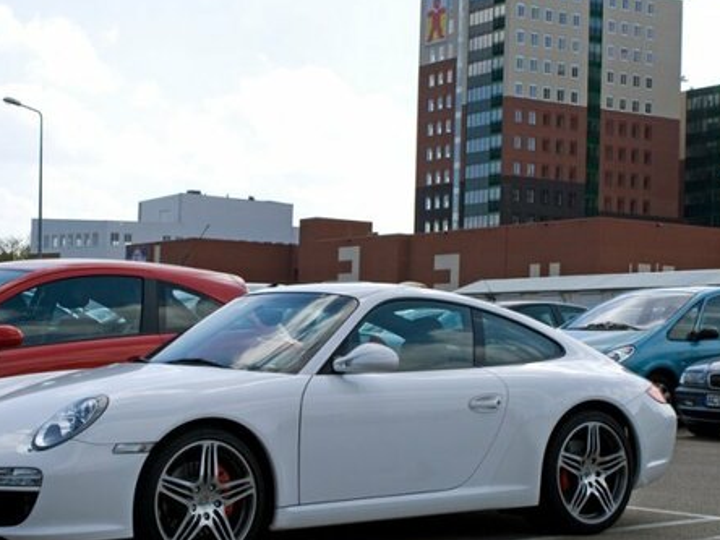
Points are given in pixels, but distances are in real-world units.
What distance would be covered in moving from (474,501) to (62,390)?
216 centimetres

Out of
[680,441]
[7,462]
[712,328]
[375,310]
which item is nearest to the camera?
[7,462]

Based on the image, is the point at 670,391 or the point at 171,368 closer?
the point at 171,368

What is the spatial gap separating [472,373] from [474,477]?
53cm

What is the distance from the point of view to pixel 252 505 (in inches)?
268

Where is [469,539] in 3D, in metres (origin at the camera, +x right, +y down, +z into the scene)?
(0.57, 1.40, 7.83)

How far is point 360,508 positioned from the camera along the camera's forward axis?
7170mm

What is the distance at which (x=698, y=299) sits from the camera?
17.8 m

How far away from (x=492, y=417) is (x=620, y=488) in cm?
98

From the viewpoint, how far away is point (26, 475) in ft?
20.9

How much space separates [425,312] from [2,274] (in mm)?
3109

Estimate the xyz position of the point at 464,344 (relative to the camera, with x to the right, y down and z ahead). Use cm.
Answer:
(54, 39, 788)

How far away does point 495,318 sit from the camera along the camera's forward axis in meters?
8.11

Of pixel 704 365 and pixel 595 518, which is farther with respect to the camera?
pixel 704 365

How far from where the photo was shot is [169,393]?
6.74 metres

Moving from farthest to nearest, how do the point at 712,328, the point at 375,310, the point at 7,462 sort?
the point at 712,328 → the point at 375,310 → the point at 7,462

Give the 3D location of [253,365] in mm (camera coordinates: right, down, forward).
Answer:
(-510, 460, 7237)

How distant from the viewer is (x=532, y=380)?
793 cm

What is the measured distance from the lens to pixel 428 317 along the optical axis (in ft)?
25.6

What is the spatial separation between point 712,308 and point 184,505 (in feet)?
40.4

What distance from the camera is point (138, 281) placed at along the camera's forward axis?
990 centimetres

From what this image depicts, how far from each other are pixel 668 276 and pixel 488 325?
6032cm

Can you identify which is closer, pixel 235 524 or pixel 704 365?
pixel 235 524
